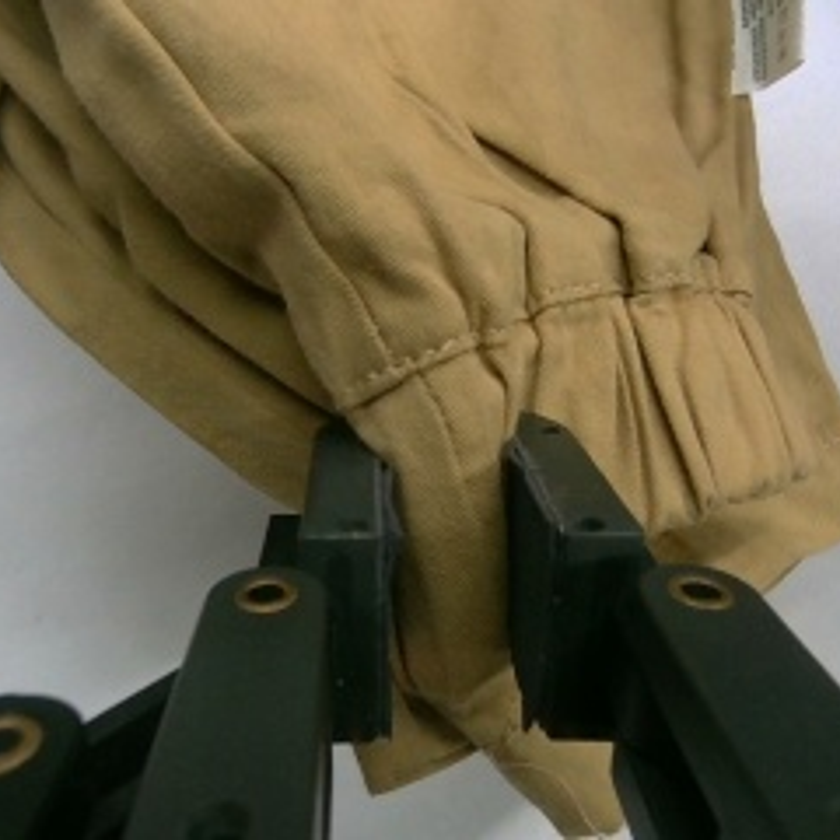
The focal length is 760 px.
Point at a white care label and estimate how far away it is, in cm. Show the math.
Pixel: (768, 43)
Endpoints: (736, 47), (799, 47)
Apparent size = 799 - 736 = 63 px
Physical size ≈ 1.4 cm
Distance = focal length * physical size / apparent size = 760 * 1.4 / 63 = 16.9 cm
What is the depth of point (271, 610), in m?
0.068
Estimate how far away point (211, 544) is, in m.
0.209
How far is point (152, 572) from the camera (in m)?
0.201
